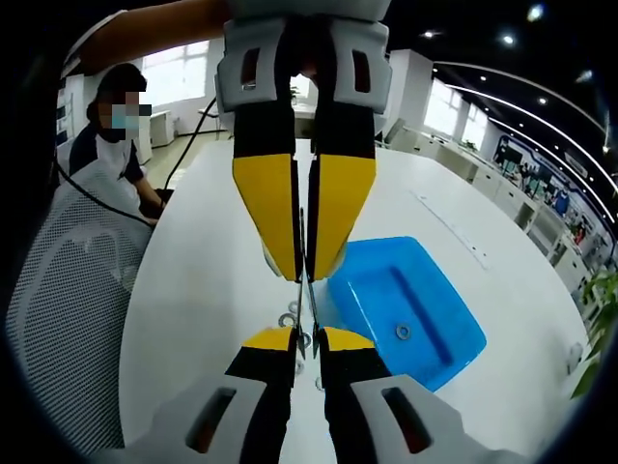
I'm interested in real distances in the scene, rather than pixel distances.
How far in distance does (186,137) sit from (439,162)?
4919 millimetres

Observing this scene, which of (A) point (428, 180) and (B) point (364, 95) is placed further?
(A) point (428, 180)

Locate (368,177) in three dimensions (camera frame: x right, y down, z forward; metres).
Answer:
(0.020, -0.021, 0.068)

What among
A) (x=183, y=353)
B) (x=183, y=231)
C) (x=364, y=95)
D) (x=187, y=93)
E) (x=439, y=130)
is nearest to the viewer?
(x=364, y=95)

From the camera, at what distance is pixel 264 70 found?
0.201ft

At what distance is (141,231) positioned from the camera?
236 mm

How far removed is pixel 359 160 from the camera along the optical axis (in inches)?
2.63

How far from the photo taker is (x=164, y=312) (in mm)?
166

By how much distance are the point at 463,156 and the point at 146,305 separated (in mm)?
3338

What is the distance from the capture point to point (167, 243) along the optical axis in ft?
0.80

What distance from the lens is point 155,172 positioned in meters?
2.12

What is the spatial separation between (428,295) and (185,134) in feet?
16.46

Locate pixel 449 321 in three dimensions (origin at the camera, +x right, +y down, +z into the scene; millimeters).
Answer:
(152, 93, 174)

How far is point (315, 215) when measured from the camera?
72 mm

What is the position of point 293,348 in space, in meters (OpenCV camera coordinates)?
(-0.008, 0.051, 0.083)

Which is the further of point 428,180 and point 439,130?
point 439,130

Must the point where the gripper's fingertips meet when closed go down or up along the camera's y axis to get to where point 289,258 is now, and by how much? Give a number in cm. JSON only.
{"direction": "up", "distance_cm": 5.4}

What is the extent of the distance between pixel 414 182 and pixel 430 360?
54.6cm

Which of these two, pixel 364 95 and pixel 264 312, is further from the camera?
pixel 264 312

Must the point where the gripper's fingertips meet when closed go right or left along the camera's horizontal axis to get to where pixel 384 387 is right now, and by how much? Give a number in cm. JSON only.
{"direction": "right", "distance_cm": 2.1}

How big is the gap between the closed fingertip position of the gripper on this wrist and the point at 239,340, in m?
0.09

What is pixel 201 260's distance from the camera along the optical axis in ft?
0.76

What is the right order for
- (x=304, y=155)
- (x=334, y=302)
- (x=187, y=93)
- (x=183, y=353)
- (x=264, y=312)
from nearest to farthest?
(x=183, y=353) → (x=264, y=312) → (x=334, y=302) → (x=304, y=155) → (x=187, y=93)

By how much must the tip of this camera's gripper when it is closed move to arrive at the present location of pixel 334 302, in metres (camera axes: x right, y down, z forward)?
(0.021, 0.010, 0.089)

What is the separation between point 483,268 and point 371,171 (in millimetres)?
399

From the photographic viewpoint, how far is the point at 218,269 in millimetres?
228

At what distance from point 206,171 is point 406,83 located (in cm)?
455.8
